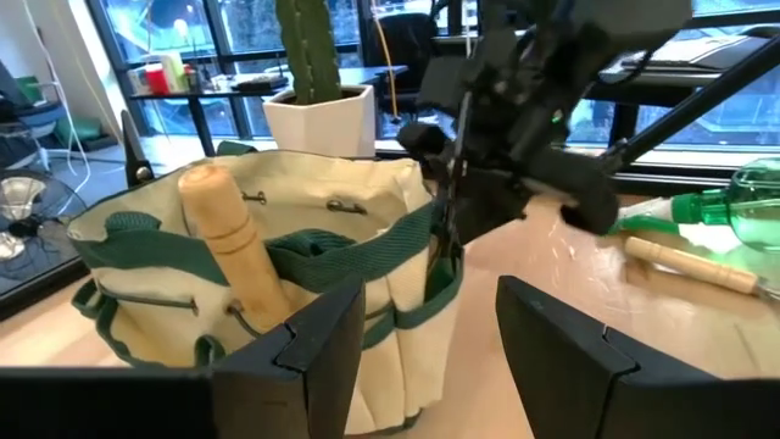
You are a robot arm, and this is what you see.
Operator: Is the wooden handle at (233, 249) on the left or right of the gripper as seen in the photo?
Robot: Left
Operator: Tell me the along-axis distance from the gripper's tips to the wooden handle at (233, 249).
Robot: 3.0 cm
